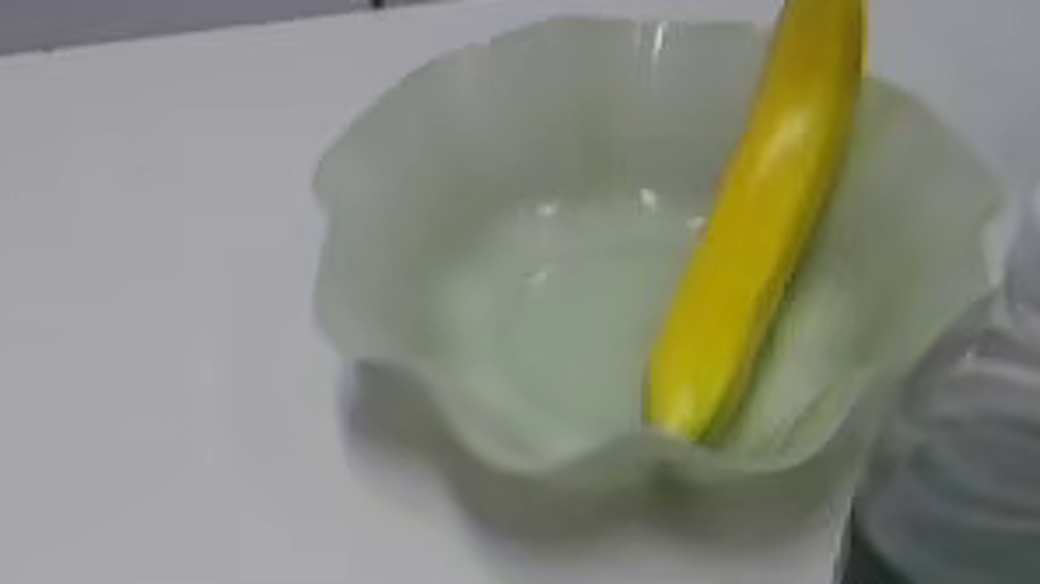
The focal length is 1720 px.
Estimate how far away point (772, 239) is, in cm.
53.9
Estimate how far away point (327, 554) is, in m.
0.505
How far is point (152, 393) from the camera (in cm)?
55.6
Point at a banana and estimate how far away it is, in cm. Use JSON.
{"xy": [782, 166], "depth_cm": 54.7}
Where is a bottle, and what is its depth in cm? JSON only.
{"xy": [992, 550], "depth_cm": 37.4}
